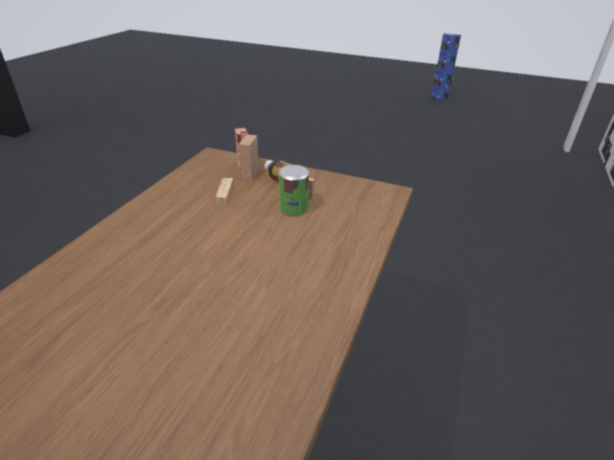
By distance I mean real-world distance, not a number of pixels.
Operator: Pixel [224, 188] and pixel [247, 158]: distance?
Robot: around 108 millimetres
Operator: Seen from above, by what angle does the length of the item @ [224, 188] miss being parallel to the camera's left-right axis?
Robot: around 89 degrees
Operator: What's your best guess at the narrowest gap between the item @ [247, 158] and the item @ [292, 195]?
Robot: around 153 millimetres
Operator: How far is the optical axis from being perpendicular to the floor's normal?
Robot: around 35 degrees
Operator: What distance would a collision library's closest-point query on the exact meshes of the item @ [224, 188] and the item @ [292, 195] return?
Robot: around 141 millimetres
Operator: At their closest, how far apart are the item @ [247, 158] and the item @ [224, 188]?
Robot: around 32 millimetres
